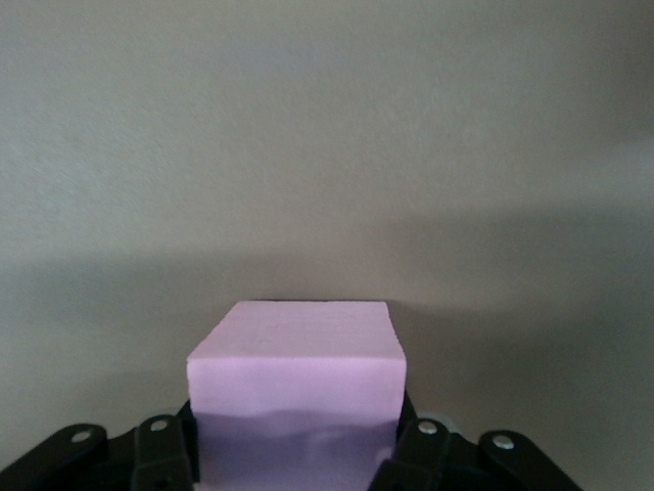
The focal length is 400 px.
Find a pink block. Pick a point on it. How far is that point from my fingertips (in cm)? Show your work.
Where the fingertips would meet: at (305, 399), depth ~ 16.4 cm
Pink block: at (296, 383), depth ~ 11.7 cm
Ahead = object depth - fingertip depth = 11.7 - 16.4 = -4.7 cm
Right of the fingertips ~ 0.0 cm
Down from the fingertips ~ -2.3 cm
Distance = sqrt(ahead**2 + right**2 + down**2) = sqrt((-4.7)**2 + 0.0**2 + (-2.3)**2) = 5.2 cm
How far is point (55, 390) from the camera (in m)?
0.177
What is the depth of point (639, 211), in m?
0.169
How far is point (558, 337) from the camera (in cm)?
17.5
